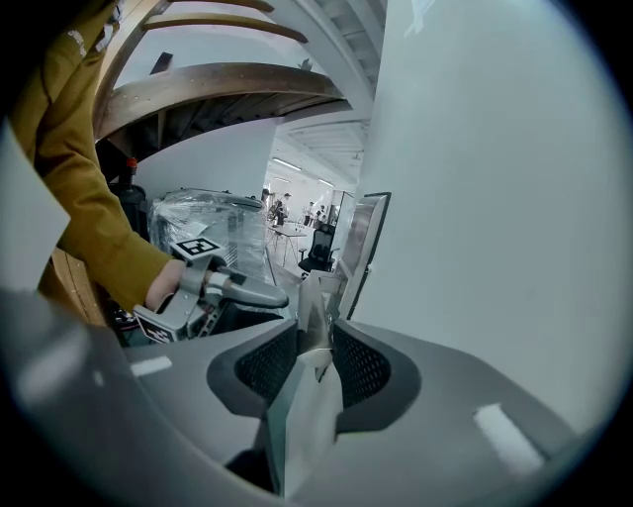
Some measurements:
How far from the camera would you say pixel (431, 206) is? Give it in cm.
8.6 cm
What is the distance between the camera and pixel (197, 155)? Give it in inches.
52.6 in
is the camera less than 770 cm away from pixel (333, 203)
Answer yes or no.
Yes
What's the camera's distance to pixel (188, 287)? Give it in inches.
6.6 in
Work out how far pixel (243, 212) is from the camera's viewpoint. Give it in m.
0.843 m
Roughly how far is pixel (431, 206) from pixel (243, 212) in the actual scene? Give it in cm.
94.0 cm
